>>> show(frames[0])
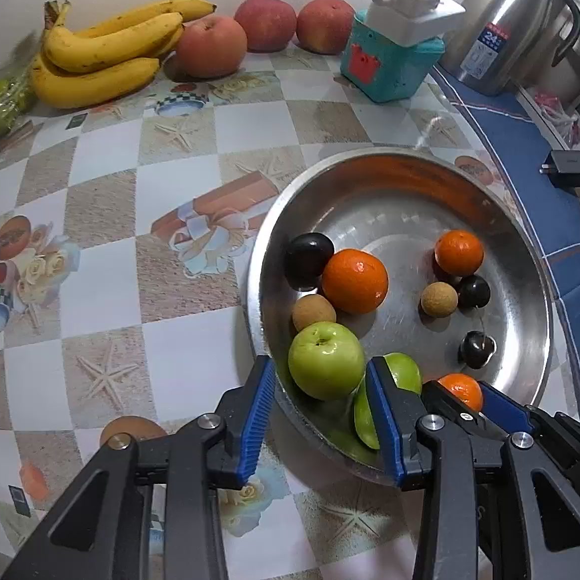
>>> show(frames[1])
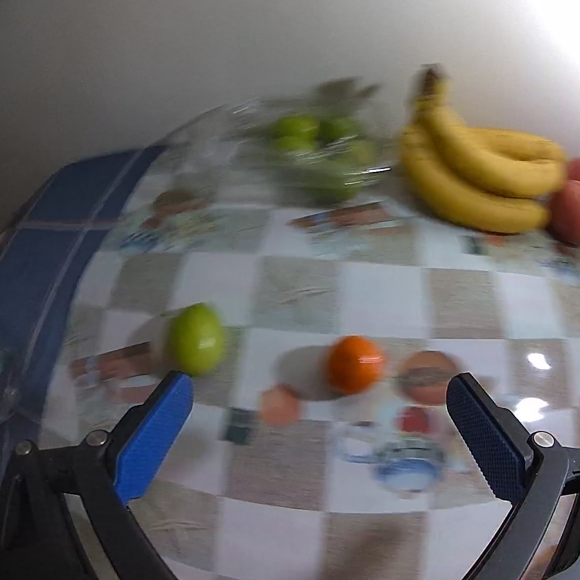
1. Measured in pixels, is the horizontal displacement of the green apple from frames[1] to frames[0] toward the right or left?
right
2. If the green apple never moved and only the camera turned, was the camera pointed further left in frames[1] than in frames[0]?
no
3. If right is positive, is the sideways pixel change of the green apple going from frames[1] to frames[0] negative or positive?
positive
